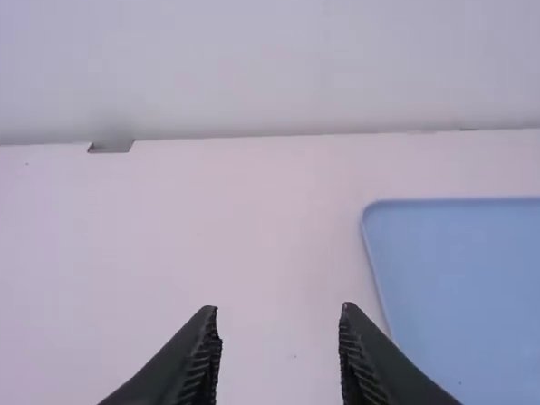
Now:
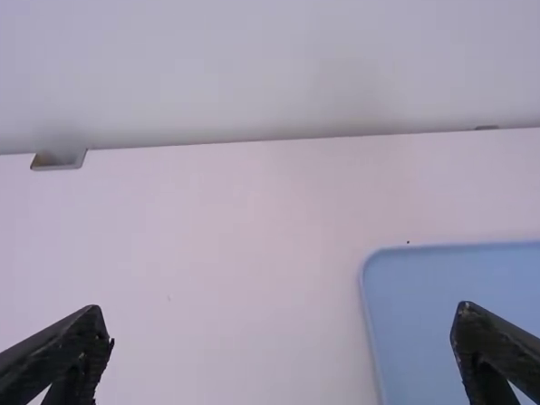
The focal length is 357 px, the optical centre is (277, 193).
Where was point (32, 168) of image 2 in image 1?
[88, 151]
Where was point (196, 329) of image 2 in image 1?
[221, 253]
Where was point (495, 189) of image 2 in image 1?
[474, 166]
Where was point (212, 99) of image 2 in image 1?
[239, 98]
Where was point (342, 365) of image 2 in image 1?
[345, 279]
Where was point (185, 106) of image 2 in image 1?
[217, 104]
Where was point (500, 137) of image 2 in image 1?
[478, 133]
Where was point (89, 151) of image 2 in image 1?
[135, 141]
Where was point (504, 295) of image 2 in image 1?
[484, 234]
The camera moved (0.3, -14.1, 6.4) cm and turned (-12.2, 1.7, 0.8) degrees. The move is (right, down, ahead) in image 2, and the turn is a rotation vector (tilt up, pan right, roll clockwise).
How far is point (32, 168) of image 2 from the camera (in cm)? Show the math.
In image 1: (88, 151)
Lens distortion: small
With the camera's turn undone = (88, 151) rotated by (12.2, -1.7, -0.8) degrees = (63, 72)
Shift in y = 72 - 168 = -96 px
Pixels from centre = 72 - 193 = -121 px
Depth = (focal length × move down - pixels from centre × move ahead) / shift = (357 × (-14.1) - (-121) × 6.4) / (-96) = (-5033.7 - (-774.4)) / (-96) = -4259.3 / (-96) = 44.4 cm
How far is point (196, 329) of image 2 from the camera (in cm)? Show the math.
In image 1: (221, 253)
Lens distortion: small
With the camera's turn undone = (221, 253) rotated by (12.2, -1.7, -0.8) degrees = (211, 177)
Shift in y = 177 - 329 = -152 px
Pixels from centre = 177 - 193 = -16 px
Depth = (focal length × move down - pixels from centre × move ahead) / shift = (357 × (-14.1) - (-16) × 6.4) / (-152) = (-5033.7 - (-102.4)) / (-152) = -4931.3 / (-152) = 32.4 cm
